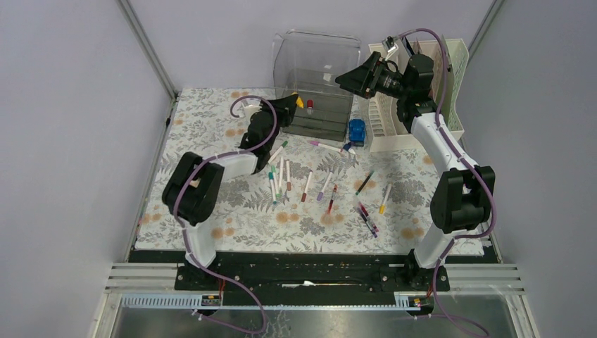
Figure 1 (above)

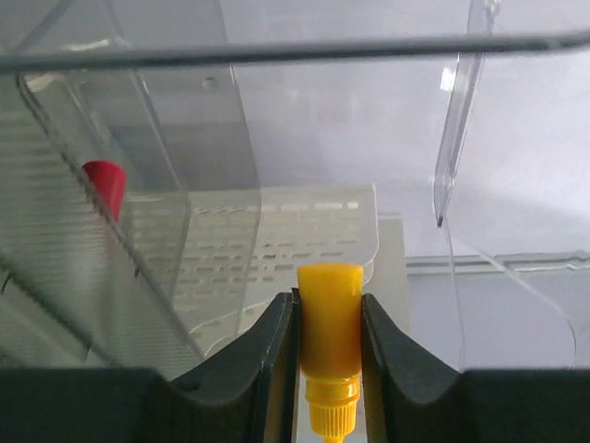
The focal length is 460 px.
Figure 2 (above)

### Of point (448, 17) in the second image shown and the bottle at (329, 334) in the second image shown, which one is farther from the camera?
Point (448, 17) in the second image shown is deeper.

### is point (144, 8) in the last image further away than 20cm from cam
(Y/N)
Y

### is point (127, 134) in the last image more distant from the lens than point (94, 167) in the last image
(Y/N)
Y

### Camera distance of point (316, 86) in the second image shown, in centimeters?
The depth is 45.5cm.

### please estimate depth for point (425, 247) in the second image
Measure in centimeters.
Estimated at 77.4cm.

